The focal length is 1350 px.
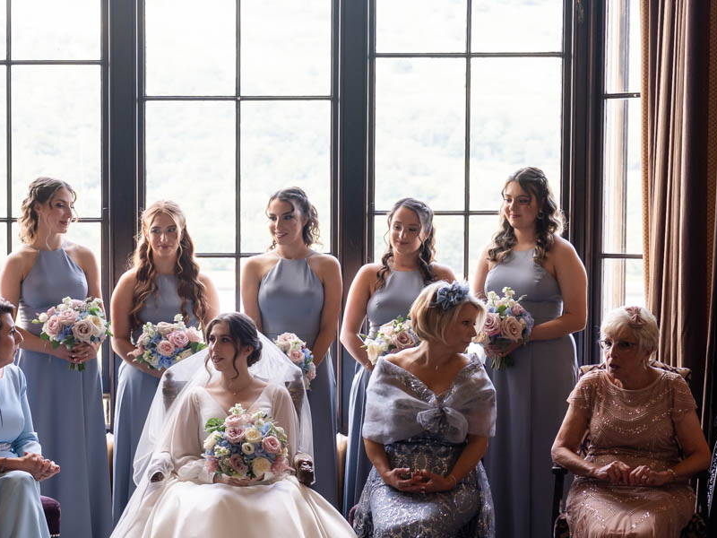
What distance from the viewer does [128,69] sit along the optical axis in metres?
6.83

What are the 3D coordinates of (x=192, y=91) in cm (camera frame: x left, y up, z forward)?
(85, 91, 692)

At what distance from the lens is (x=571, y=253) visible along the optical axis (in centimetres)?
621

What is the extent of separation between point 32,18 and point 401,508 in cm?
333

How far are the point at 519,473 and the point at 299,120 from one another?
83.8 inches

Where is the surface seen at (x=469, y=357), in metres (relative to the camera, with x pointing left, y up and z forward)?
(-0.43, -0.35, 5.39)

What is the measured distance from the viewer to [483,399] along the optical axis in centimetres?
525

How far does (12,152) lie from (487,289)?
2.47 m

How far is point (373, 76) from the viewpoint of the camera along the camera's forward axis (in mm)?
6970

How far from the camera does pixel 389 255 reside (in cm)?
618

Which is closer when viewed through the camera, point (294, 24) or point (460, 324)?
point (460, 324)

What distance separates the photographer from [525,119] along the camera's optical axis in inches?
277

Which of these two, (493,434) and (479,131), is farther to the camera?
(479,131)

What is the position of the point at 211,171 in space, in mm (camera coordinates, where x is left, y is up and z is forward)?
(754, 497, 6928)

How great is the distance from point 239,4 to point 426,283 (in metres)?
1.87

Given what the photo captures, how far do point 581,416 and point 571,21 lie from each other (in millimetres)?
2488

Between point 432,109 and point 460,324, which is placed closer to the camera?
point 460,324

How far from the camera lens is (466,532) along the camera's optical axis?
508 cm

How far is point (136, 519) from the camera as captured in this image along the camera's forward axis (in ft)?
16.8

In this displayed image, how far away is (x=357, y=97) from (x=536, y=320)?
1538 millimetres

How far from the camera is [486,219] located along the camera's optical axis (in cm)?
702
